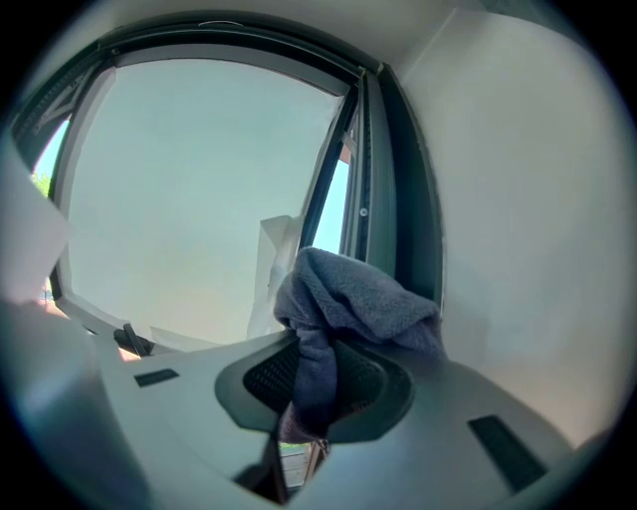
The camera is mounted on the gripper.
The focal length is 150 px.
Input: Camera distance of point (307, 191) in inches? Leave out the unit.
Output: 12.4
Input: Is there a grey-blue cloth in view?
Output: Yes.
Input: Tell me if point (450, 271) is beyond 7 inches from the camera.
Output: No.
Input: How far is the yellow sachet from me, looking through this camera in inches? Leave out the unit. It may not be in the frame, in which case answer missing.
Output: missing
